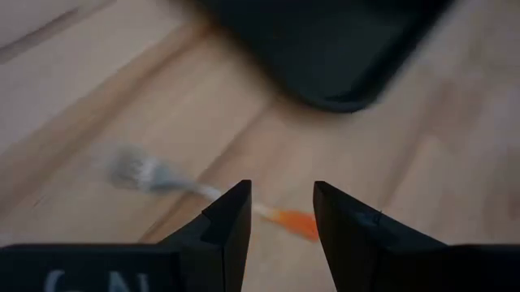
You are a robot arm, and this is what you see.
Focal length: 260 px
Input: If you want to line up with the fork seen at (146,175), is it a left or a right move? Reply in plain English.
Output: Compared with the jaws, the fork seen at (146,175) is off to the left.
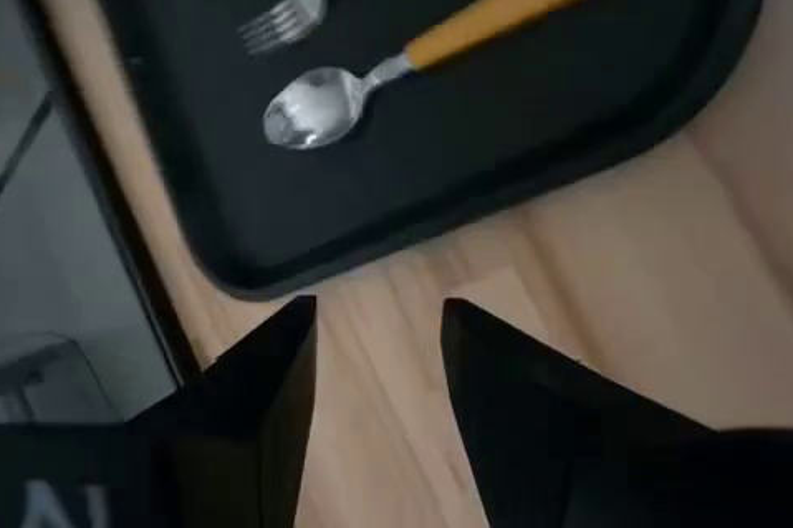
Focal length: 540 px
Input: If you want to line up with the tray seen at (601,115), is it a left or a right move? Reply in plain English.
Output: Compared with the jaws, the tray seen at (601,115) is off to the right.
